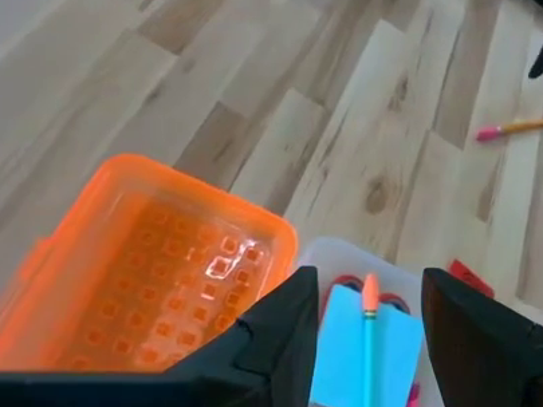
Operator: Which way should the end effector shift to line up with the orange lid at column 164, row 256, left or right? Answer in a sentence.
Robot: The side of the gripper that the orange lid at column 164, row 256 is on is the left.
Operator: Which way should the end effector shift to line up with the orange pencil at column 491, row 131, left or right? Answer in a sentence.
Robot: The side of the gripper that the orange pencil at column 491, row 131 is on is the right.
Operator: Which way should the end effector shift to line up with the light-blue notepad at column 337, row 383, left or right? Answer in a sentence.
Robot: The side of the gripper that the light-blue notepad at column 337, row 383 is on is the left.
Operator: What forward advance puts the fingertips level with the orange pencil at column 491, row 131? Answer in a sentence.
Robot: The remaining forward travel before the fingers are even with the orange pencil at column 491, row 131 is 14.5 in.
Operator: How far past the fingertips, in the pointing direction, is the orange lid at column 164, row 256? Answer in a sentence.
Robot: To be level with the orange lid at column 164, row 256, the gripper must still advance 6.6 in.
